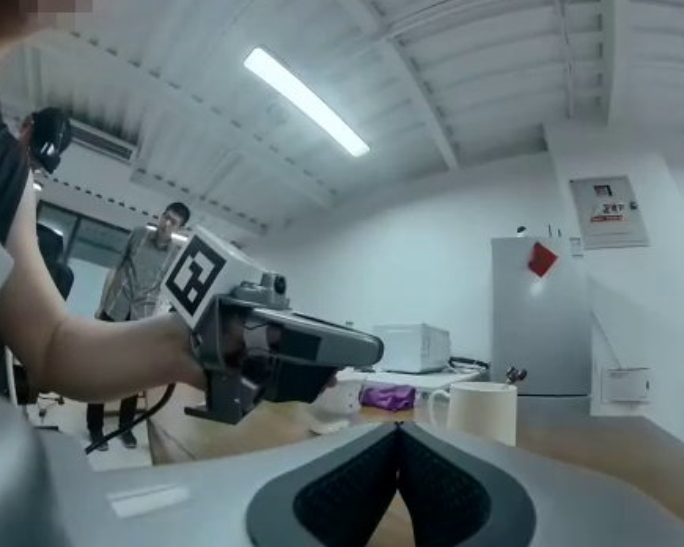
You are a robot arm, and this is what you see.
- point (439, 143) depth (feet): 7
- which nearer point (211, 201) vs point (389, 349): point (389, 349)
- range point (521, 272) to point (211, 201) (feet): 15
- lens-to-point (368, 176) distance (feet): 10
- point (442, 343) depth (from camera) (feet): 4
- point (342, 219) depth estimate (feet): 10
- range to point (521, 272) (feet): 3
